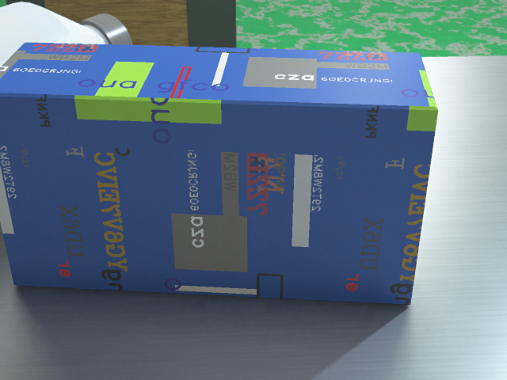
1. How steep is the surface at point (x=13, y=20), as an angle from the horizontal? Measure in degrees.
15
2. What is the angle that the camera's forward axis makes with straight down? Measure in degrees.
59
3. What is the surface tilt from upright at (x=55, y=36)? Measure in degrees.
46
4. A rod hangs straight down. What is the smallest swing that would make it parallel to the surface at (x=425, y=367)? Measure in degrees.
90
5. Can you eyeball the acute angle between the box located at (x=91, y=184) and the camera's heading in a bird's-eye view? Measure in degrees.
86
